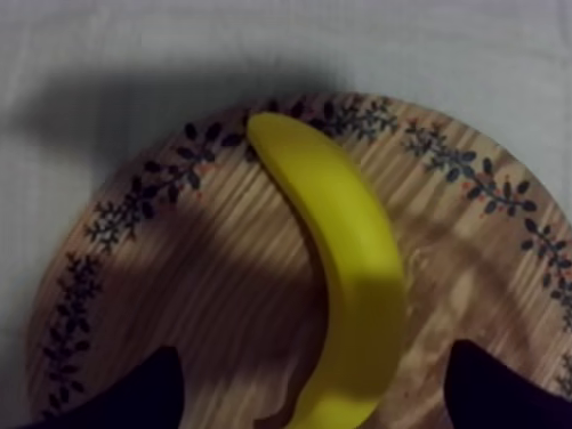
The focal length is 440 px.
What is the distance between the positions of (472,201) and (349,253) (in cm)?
7.2

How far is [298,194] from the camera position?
193mm

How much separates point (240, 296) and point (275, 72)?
11.2cm

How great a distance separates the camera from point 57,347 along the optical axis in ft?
0.693

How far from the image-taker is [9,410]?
0.224 meters

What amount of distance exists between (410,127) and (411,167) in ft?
0.065

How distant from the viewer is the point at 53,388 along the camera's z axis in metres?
0.213

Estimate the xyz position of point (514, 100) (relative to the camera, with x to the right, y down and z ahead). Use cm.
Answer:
(12.7, -6.4, 21.8)

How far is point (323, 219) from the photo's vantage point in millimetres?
190

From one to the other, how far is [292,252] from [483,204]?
99mm

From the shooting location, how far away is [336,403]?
0.629 ft

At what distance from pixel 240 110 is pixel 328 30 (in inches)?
2.45

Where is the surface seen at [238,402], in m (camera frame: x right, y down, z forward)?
(-0.026, 0.098, 0.216)

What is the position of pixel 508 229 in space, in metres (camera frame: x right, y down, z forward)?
(0.115, 0.008, 0.208)

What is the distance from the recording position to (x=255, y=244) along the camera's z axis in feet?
0.695

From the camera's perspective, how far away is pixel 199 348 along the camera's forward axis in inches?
8.41

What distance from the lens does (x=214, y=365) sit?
0.214m

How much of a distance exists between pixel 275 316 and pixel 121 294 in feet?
0.261
